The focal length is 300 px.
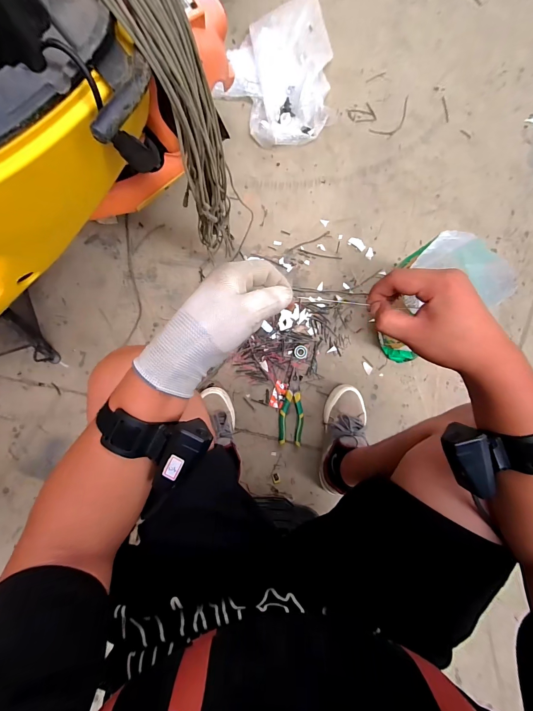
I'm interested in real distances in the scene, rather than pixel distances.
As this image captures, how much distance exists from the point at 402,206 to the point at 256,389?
2.278 ft

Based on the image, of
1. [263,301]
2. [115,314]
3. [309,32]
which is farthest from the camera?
[309,32]

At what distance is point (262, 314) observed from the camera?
26.9cm

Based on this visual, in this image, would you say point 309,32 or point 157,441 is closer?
point 157,441

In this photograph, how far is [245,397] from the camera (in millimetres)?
796

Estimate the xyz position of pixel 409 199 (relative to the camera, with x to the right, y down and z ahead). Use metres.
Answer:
(0.430, -0.468, 0.915)

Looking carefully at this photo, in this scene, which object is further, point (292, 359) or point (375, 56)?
point (375, 56)

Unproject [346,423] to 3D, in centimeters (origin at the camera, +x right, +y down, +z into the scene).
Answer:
(18.6, 15.9, 70.8)

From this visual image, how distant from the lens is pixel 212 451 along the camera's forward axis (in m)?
0.439

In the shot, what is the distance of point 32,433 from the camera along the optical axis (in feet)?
2.335

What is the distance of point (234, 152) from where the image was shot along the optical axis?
867 mm

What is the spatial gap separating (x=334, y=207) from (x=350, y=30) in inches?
24.36

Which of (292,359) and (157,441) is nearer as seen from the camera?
(157,441)

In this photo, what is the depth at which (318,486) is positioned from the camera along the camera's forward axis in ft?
2.528

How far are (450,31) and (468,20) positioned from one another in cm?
8.3

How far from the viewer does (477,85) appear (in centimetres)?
98.6

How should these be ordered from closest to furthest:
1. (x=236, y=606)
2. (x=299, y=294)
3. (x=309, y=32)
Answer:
(x=236, y=606)
(x=299, y=294)
(x=309, y=32)

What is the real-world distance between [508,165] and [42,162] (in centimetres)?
126.0

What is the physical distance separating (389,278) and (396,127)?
955mm

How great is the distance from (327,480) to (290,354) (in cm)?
32.2

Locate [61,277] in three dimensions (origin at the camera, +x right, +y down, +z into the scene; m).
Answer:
(-0.528, -0.199, 0.783)

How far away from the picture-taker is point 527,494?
0.276 m

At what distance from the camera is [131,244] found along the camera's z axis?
81.8cm
